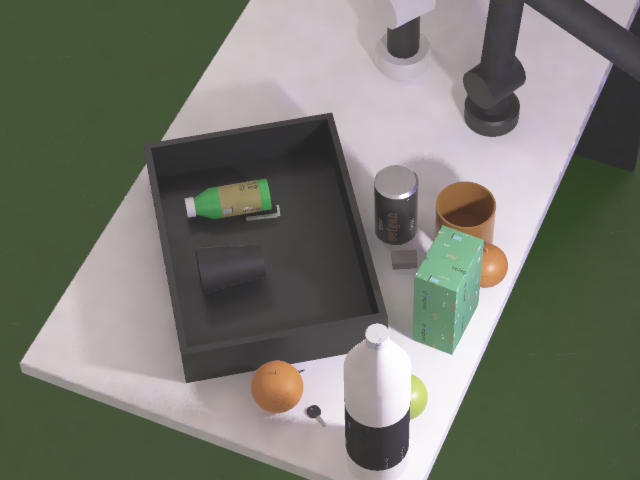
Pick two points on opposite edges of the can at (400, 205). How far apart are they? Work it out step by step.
Actual span: about 6.4 cm
Endpoints: (374, 205), (417, 205)
Span in pixels = 417 - 374 = 43 px
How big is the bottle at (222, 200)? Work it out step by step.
Actual span: about 13.0 cm
Endpoints: (186, 207), (269, 193)
Span in pixels = sqrt((269 - 186)^2 + (207 - 193)^2) = 84 px
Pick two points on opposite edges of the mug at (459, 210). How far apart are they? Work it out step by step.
Actual span: about 8.9 cm
Endpoints: (436, 208), (495, 214)
Span in pixels = sqrt((495 - 436)^2 + (214 - 208)^2) = 59 px
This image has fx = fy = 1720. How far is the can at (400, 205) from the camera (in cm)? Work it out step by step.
Distance from the camera = focal length * actual span / span in pixels = 1720 * 6.4 / 43 = 256.0 cm
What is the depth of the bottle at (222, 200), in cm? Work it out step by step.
Distance from the camera = focal length * actual span / span in pixels = 1720 * 13.0 / 84 = 266.2 cm
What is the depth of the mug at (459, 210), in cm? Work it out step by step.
Distance from the camera = focal length * actual span / span in pixels = 1720 * 8.9 / 59 = 259.5 cm
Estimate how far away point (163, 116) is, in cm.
374.0
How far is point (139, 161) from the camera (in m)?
3.665
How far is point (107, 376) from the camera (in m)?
2.506
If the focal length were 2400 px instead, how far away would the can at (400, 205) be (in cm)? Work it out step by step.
Distance from the camera = focal length * actual span / span in pixels = 2400 * 6.4 / 43 = 357.2 cm
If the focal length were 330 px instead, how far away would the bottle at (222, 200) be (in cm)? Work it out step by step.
Distance from the camera = focal length * actual span / span in pixels = 330 * 13.0 / 84 = 51.1 cm
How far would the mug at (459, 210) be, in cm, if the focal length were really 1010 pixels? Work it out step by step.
Distance from the camera = focal length * actual span / span in pixels = 1010 * 8.9 / 59 = 152.4 cm
